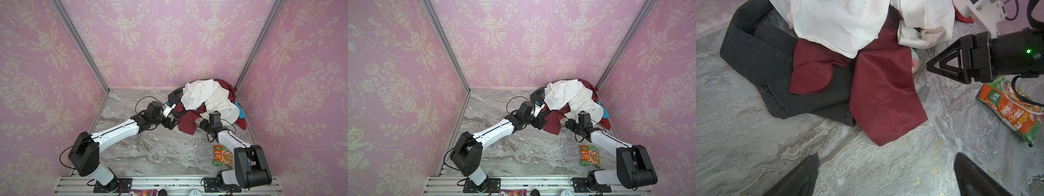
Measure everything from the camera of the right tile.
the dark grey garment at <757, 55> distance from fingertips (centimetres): 29.9
